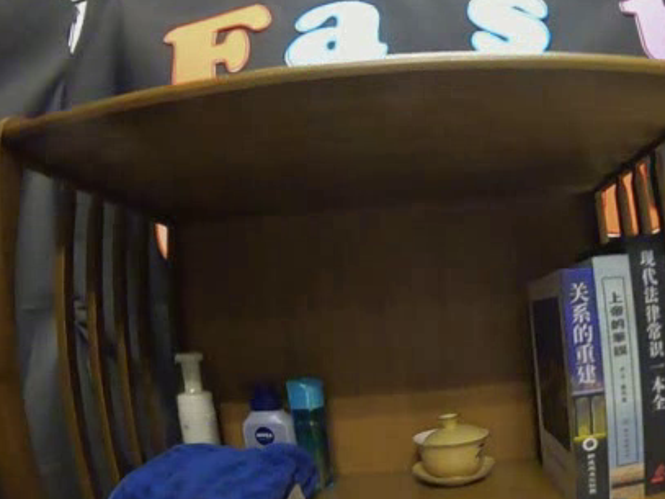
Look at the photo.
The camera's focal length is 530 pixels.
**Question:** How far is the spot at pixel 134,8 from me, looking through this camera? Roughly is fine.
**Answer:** Depth: 55 in.

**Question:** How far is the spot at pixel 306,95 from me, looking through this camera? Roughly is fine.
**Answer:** Depth: 15 in.

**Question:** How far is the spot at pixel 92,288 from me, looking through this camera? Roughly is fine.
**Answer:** Depth: 20 in.

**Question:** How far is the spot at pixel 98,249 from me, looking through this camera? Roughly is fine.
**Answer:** Depth: 21 in.

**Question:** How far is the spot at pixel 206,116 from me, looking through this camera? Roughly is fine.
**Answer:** Depth: 16 in.

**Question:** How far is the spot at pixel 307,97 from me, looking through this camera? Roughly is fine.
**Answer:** Depth: 15 in.

